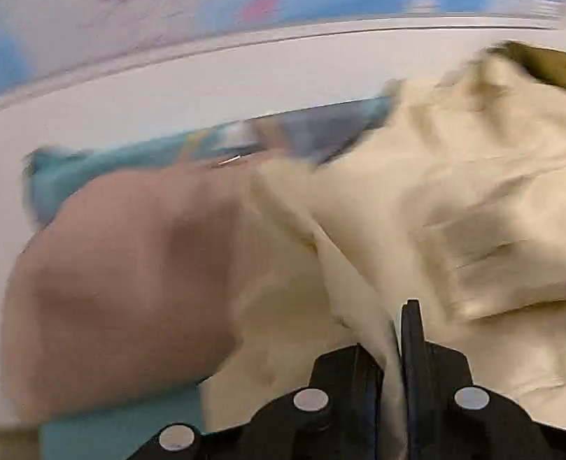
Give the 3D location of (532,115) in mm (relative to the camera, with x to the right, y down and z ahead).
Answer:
(292, -137, 433)

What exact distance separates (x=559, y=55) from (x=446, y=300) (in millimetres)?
386

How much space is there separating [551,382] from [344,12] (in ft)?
1.341

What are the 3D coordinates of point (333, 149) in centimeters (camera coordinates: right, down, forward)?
(5.9, -9.7, 50.5)

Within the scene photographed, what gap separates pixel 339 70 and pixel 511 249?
275mm

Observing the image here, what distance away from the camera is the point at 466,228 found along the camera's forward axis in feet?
1.191

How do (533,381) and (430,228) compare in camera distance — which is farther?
(430,228)

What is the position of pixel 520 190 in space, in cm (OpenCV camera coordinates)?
(23.3, -3.8, 37.5)

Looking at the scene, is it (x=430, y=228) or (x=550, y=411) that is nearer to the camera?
(x=550, y=411)

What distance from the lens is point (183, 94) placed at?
17.34 inches

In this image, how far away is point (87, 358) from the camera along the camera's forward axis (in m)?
0.299

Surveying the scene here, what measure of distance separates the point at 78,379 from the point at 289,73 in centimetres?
36.6

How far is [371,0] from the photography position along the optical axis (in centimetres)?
40.3

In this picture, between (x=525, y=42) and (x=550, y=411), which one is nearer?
(x=550, y=411)

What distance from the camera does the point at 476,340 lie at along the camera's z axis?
0.311 meters

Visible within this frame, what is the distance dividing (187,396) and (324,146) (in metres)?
0.322

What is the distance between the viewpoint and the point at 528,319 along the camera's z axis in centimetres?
31.3

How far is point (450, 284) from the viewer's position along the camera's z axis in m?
0.340

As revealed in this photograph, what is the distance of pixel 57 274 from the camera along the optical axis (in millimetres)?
349

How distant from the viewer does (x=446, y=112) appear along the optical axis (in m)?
0.469

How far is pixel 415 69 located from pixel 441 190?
0.562 ft
